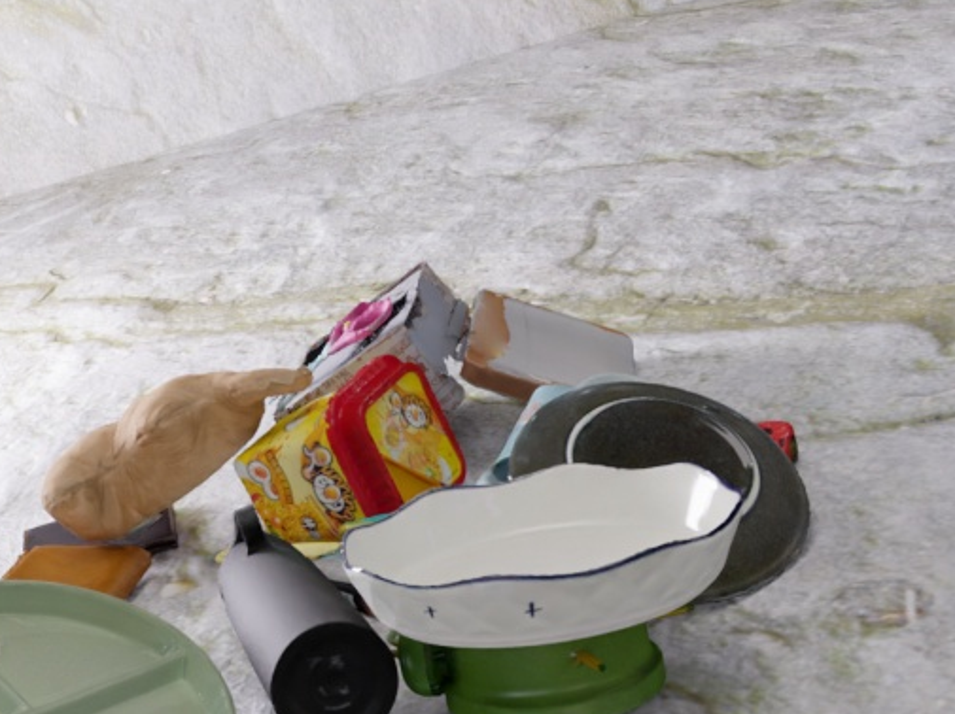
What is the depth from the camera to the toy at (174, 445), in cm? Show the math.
Edge pixels: (68, 530), (299, 367)
Actual size across the view ≈ 20.3 cm
Apparent size = √((299 - 68)² + (530 - 367)²) = 283 px
Focal length ≈ 1740 px
Distance from the camera = focal length · actual size / apparent size = 1740 · 20.3 / 283 = 124.8 cm
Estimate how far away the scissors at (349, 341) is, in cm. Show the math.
Edge pixels: (270, 409), (398, 298)
Actual size across the view ≈ 12.6 cm
Apparent size = √((398 - 270)² + (409 - 298)²) = 169 px
Distance from the camera = focal length · actual size / apparent size = 1740 · 12.6 / 169 = 129.7 cm
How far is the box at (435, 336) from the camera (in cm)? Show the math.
Edge pixels: (304, 359), (632, 341)
Actual size across the view ≈ 25.0 cm
Apparent size = √((632 - 304)² + (359 - 341)²) = 328 px
Distance from the camera = focal length · actual size / apparent size = 1740 · 25.0 / 328 = 132.6 cm
